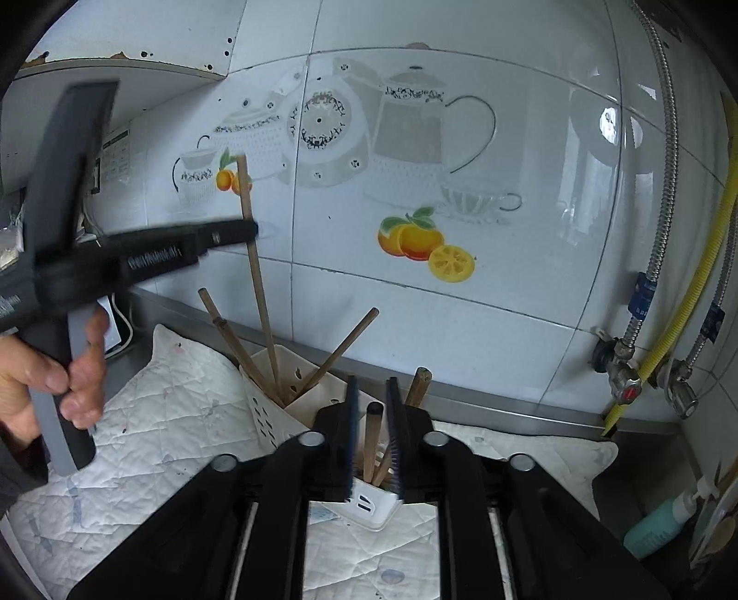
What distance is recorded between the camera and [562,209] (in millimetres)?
207

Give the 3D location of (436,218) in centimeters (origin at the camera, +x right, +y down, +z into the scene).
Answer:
(6.4, -9.0, 25.3)

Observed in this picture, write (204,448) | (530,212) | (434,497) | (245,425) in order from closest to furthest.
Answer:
(434,497)
(530,212)
(204,448)
(245,425)

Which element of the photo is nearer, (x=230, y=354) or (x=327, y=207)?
(x=327, y=207)

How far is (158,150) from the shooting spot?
30.8cm

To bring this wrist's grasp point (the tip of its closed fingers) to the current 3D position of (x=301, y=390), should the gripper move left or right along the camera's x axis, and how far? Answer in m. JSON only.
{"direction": "left", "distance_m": 0.069}

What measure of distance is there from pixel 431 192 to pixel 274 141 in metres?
0.181

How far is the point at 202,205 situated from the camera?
325 millimetres

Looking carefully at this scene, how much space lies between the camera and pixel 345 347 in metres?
0.259

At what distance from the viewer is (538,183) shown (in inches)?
8.12

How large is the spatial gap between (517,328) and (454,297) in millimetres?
77

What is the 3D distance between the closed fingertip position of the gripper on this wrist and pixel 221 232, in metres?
0.129

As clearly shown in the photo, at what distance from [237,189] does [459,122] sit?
0.860 ft

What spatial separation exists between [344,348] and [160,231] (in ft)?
0.629

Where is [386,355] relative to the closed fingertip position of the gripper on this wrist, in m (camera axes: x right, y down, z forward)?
(0.021, 0.012, 0.206)

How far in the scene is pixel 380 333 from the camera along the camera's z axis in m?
0.324

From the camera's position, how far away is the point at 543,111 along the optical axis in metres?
0.173

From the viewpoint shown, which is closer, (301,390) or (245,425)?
(301,390)

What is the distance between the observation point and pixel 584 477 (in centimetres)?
27.6

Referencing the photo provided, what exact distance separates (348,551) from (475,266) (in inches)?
12.79

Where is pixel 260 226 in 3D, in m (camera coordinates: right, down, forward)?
(-0.128, -0.105, 0.313)

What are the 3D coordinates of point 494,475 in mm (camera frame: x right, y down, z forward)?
(36, 45, 65)

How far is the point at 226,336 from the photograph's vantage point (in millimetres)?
176

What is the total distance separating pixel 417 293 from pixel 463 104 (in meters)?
0.198

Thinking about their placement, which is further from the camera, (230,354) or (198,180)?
(230,354)

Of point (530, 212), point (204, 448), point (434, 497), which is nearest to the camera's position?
point (434, 497)

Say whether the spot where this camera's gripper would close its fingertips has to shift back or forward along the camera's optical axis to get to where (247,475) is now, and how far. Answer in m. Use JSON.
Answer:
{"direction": "back", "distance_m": 0.065}
